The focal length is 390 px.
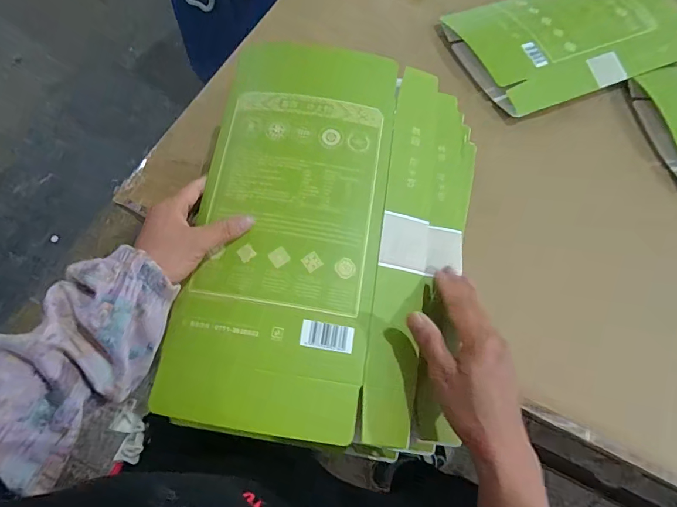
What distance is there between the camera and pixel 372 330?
1.119 ft

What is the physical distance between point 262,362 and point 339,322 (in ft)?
0.241

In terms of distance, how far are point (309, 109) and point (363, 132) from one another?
59mm

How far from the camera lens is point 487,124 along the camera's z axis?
2.004ft

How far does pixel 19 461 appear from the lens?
10.25 inches

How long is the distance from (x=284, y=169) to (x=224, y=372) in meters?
0.193

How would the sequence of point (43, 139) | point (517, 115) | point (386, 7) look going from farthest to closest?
point (43, 139), point (386, 7), point (517, 115)

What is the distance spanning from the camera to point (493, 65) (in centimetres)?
62.0

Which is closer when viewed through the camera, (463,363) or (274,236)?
(463,363)

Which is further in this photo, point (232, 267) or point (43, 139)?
point (43, 139)

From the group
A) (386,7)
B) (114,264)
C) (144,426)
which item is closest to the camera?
(114,264)

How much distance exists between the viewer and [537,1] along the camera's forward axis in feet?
2.167

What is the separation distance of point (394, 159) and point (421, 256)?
0.332 feet

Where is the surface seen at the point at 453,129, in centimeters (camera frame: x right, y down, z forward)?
(12.9, -13.9, 44.2)

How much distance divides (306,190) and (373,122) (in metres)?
0.103

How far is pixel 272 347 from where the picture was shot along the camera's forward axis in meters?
0.326

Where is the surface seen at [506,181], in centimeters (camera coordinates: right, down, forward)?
(26.5, -11.4, 62.7)

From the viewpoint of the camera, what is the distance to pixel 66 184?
130.5cm

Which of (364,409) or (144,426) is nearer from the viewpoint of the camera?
(364,409)

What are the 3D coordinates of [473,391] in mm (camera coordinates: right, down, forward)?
(98, 101, 288)

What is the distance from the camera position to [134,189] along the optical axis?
0.475 metres

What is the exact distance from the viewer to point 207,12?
1.105 metres

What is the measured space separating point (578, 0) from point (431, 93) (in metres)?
0.466
